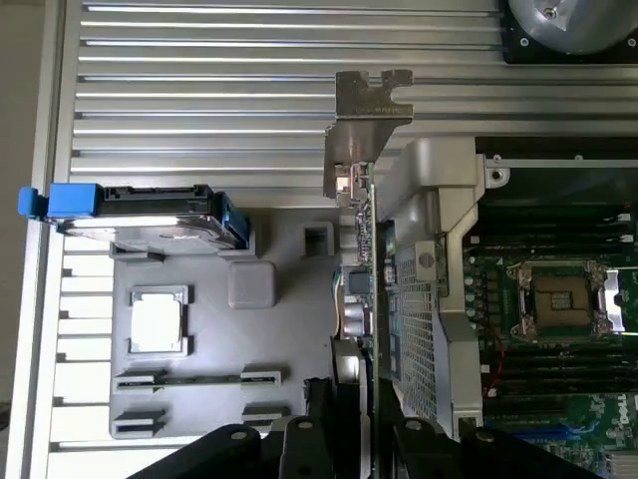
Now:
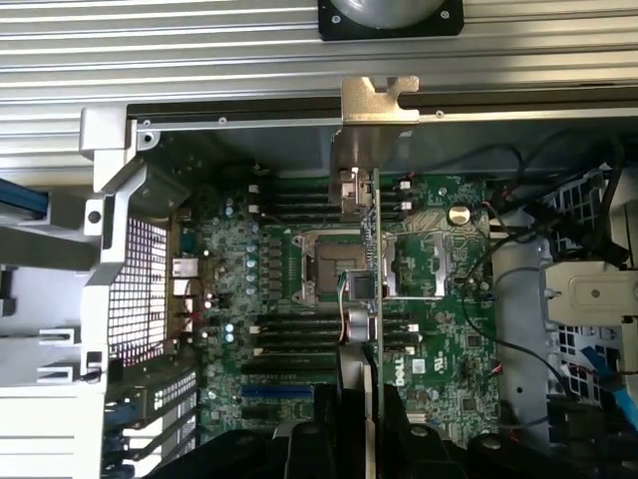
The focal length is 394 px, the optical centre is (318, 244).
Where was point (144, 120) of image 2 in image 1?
[493, 155]
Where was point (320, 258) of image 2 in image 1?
[536, 291]
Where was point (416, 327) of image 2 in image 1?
out of view
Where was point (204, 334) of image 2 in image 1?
hidden
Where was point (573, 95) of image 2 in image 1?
out of view
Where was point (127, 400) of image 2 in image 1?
hidden
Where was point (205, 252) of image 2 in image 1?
hidden
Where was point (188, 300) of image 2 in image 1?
hidden
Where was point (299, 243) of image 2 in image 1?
[514, 276]
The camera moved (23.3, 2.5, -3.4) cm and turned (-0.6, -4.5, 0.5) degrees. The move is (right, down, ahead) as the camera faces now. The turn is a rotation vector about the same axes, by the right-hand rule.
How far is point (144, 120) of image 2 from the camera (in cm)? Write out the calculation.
Same point in image 1: (493, 155)
Lens distortion: small
Without the rotation = (493, 155) rotated by (0.6, 4.5, -0.5) degrees = (531, 145)
Shift in x = 531 - 144 = 387 px
Pixels from centre = 531 - 318 = 213 px
Depth = (focal length · move right - pixels from centre · move ahead) / shift = (394 · 23.3 - 213 · (-3.4)) / 387 = (9180.2 - (-724.2)) / 387 = 9904.4 / 387 = 25.6 cm
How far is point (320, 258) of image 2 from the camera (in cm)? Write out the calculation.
Same point in image 1: (536, 291)
Lens distortion: small
Without the rotation = (536, 291) rotated by (0.6, 4.5, -0.5) degrees = (578, 287)
Shift in x = 578 - 320 = 258 px
Pixels from centre = 578 - 318 = 260 px
Depth = (focal length · move right - pixels from centre · move ahead) / shift = (394 · 23.3 - 260 · (-3.4)) / 258 = (9180.2 - (-884)) / 258 = 10064.2 / 258 = 39.0 cm
